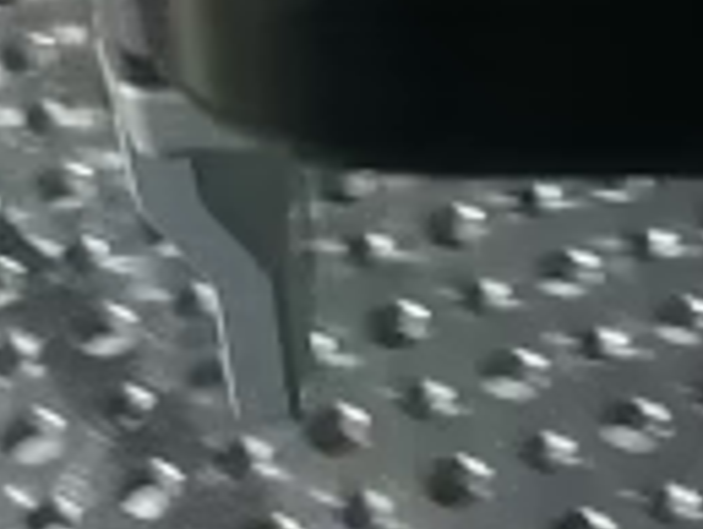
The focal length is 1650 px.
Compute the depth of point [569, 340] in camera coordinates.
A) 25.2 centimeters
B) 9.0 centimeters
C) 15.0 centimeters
A
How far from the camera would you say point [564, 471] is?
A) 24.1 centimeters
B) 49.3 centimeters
A
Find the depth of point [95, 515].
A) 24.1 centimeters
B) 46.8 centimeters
A
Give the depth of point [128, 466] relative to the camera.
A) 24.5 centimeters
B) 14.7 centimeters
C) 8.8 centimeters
A
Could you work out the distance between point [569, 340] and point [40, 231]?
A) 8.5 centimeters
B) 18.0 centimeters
A
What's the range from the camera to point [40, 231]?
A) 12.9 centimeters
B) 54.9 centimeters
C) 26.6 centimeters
C
